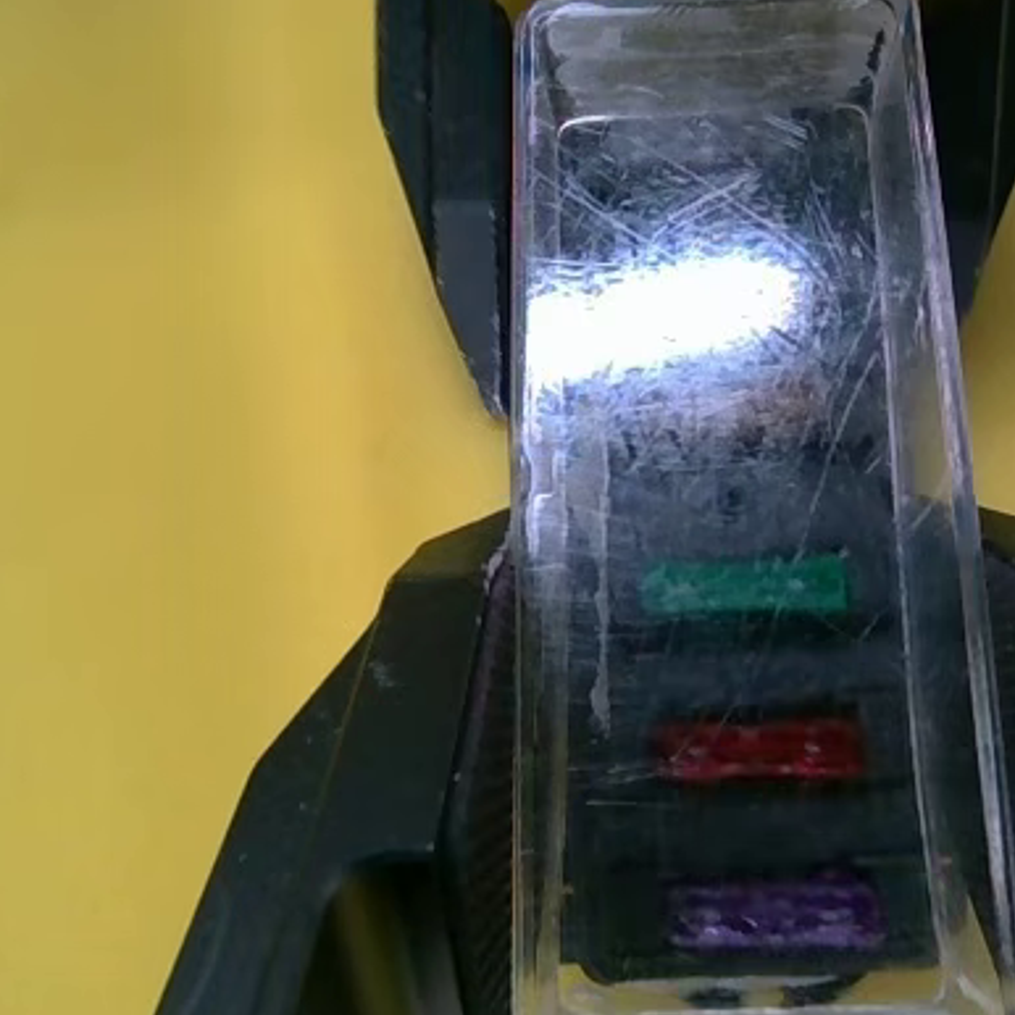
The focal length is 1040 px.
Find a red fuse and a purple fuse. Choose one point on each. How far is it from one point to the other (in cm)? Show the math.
Red fuse: at (703, 753), depth ≈ 8.8 cm
Purple fuse: at (832, 911), depth ≈ 8.4 cm
Gap across the image ≈ 1.6 cm
Depth gap = 8.8 − 8.4 = 0.4 cm
Total distance = √(gap across the image² + depth gap²) = √(1.6² + 0.4²) = 1.6 cm
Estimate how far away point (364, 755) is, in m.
0.064
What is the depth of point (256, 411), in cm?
14.0
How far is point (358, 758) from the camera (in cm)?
6.4
